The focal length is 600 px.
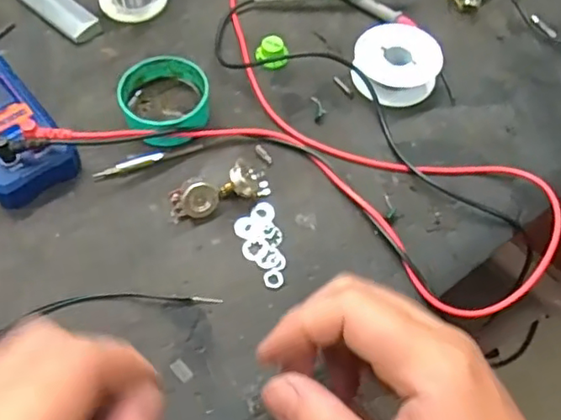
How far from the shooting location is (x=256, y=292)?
1.183 feet

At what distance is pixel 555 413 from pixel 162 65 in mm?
1022

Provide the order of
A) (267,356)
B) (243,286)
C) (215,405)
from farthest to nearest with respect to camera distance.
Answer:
(243,286)
(215,405)
(267,356)

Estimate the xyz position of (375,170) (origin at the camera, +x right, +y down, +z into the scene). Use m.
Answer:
(0.064, -0.027, 0.411)

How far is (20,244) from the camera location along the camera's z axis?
37.2 cm

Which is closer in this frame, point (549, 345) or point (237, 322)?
point (237, 322)

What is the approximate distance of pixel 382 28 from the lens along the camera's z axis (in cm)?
45.0

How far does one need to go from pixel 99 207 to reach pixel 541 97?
1.066ft

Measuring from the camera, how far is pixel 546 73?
463mm

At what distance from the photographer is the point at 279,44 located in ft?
1.48

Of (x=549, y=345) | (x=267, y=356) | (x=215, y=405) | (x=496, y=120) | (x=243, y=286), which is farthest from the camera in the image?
(x=549, y=345)

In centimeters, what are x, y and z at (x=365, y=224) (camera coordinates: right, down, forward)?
(5.4, 0.9, 38.7)

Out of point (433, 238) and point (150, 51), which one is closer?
point (433, 238)

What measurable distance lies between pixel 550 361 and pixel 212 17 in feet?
3.10

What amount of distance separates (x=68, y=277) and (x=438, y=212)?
236 mm

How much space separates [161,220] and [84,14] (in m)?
0.20

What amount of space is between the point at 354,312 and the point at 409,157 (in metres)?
0.19

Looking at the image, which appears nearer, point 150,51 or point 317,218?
point 317,218

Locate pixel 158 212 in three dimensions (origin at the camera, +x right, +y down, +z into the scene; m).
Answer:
(-0.079, 0.002, 0.385)

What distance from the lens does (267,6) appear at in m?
0.49

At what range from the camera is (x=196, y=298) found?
1.166 ft

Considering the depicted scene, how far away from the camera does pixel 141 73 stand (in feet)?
1.39

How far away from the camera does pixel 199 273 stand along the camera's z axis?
364mm
